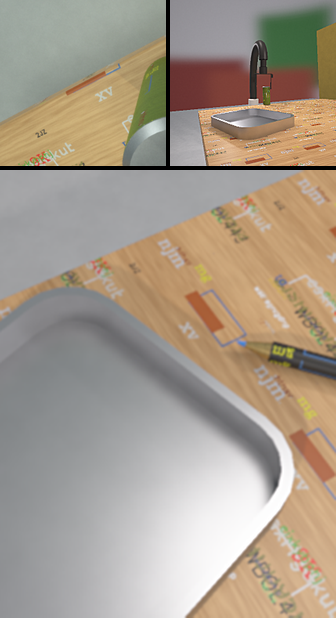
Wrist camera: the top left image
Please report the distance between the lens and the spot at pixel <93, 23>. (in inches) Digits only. 33.9
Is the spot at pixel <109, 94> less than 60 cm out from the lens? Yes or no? yes
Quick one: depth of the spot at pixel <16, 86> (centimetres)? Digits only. 100.3
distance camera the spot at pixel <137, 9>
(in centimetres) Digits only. 81.0
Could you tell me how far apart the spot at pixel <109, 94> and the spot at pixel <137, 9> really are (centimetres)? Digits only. 60.9
